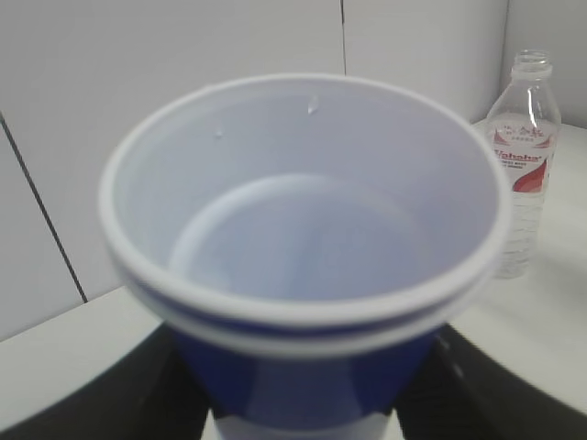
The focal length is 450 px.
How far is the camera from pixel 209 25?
1.575ft

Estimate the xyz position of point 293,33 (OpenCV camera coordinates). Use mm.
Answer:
(-1, -206, 545)

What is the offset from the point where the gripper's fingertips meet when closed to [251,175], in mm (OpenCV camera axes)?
(-14, -40, 5)

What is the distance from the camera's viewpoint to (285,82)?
0.120 meters

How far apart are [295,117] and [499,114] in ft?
1.151

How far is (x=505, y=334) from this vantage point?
0.420m

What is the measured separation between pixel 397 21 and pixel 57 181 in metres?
0.484

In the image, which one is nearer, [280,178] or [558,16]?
[280,178]

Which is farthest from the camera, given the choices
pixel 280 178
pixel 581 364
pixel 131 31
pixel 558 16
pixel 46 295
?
pixel 558 16

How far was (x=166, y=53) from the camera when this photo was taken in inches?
18.29

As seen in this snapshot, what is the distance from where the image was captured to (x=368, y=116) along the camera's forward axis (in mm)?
120

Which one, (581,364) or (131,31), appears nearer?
(581,364)

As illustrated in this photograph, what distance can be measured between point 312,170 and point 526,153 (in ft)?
1.140

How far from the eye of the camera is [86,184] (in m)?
0.468

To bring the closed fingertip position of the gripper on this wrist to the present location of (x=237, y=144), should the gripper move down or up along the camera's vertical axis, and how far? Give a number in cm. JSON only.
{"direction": "up", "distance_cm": 4.8}

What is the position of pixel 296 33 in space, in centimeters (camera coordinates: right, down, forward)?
(0.4, -20.8, 54.8)

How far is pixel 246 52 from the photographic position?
517 mm

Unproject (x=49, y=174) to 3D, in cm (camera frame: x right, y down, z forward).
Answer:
(-23.8, -3.0, 44.3)

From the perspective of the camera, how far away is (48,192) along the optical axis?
449 mm

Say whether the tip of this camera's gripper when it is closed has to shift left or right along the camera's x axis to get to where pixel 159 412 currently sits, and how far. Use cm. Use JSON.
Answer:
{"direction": "left", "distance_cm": 2.4}

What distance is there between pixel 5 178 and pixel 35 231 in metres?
0.063

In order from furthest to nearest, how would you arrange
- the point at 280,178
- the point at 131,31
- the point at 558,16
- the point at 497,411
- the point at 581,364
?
1. the point at 558,16
2. the point at 131,31
3. the point at 581,364
4. the point at 280,178
5. the point at 497,411

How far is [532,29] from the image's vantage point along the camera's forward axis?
30.82 inches

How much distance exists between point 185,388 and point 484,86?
856mm

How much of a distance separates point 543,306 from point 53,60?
514 mm

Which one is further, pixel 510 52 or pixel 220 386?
pixel 510 52

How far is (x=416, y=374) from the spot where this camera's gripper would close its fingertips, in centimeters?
3.6
